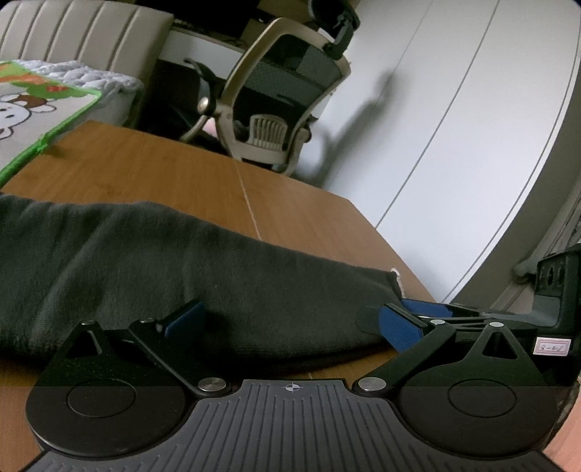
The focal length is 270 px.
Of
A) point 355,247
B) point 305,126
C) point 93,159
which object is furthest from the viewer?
point 305,126

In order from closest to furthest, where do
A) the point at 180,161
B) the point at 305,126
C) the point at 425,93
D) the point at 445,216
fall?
1. the point at 180,161
2. the point at 445,216
3. the point at 425,93
4. the point at 305,126

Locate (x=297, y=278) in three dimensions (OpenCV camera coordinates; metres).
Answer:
(0.005, 0.030, 0.210)

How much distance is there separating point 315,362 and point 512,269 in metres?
1.040

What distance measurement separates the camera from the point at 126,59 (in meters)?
0.811

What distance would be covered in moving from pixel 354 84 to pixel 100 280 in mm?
1413

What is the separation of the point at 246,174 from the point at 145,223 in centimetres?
25.7

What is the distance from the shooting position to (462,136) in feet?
2.253

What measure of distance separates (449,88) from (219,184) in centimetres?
88.4

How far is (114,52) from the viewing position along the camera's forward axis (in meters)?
0.764

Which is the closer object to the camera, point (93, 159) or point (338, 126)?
point (93, 159)

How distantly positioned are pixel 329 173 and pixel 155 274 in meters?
1.183

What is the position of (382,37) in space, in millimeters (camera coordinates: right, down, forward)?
(461, -1032, 1048)

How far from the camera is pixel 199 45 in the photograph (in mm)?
963

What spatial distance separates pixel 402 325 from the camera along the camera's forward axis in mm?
111

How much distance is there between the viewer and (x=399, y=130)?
0.921 meters

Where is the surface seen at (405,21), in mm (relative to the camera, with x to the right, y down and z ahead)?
(552, -1057, 909)

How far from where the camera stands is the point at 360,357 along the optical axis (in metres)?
0.191

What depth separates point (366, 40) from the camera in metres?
1.154

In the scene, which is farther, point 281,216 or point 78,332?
point 281,216

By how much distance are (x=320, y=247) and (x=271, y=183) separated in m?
0.158

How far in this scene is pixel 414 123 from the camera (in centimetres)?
85.7

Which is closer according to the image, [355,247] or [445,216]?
[355,247]
